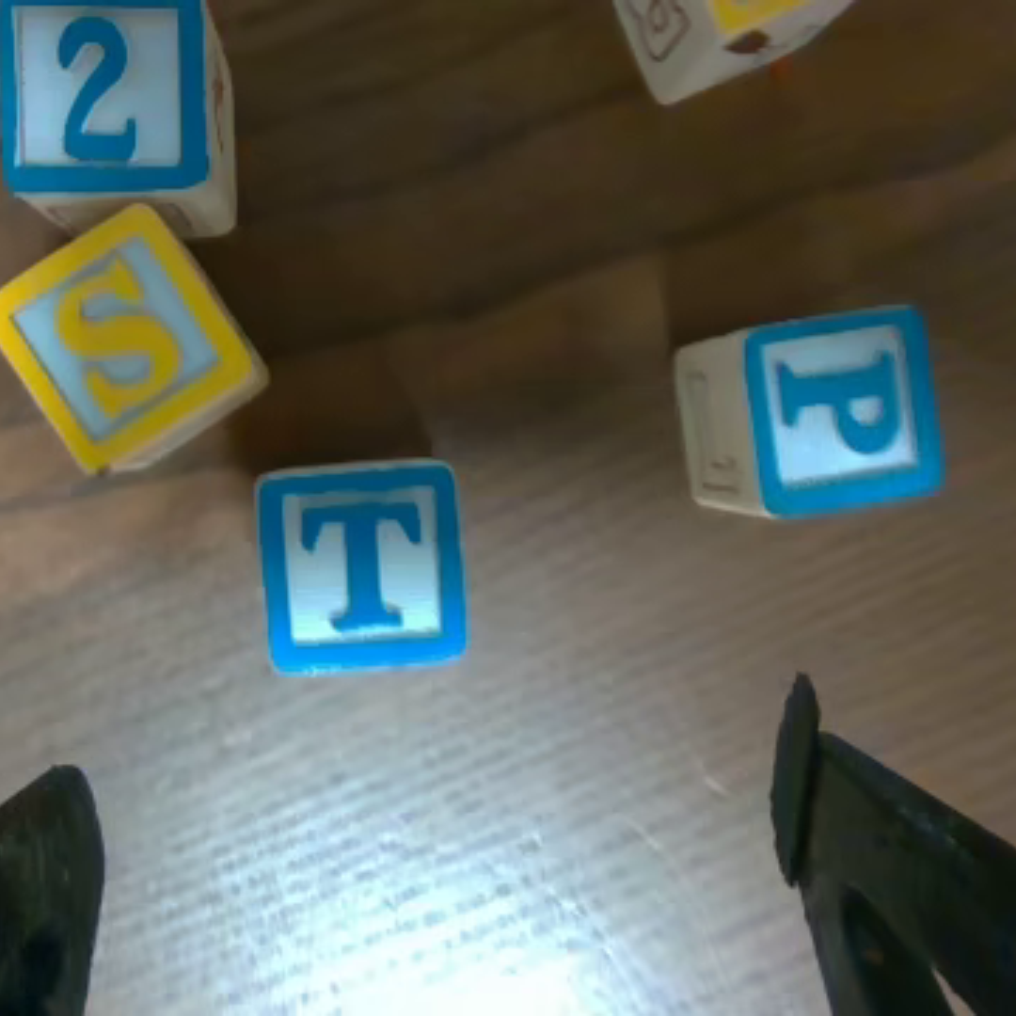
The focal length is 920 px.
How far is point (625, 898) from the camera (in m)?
0.177
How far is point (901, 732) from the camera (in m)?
0.180
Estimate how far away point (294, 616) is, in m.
0.139
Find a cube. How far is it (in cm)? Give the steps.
Location: (128, 351)
Endpoints: (38, 401), (209, 287)
Apparent size = √((209 - 38)² + (401 - 287)²) = 206 px
Actual size ≈ 3.0 cm
Distance = focal length · actual size / apparent size = 920 · 3.0 / 206 = 13.4 cm
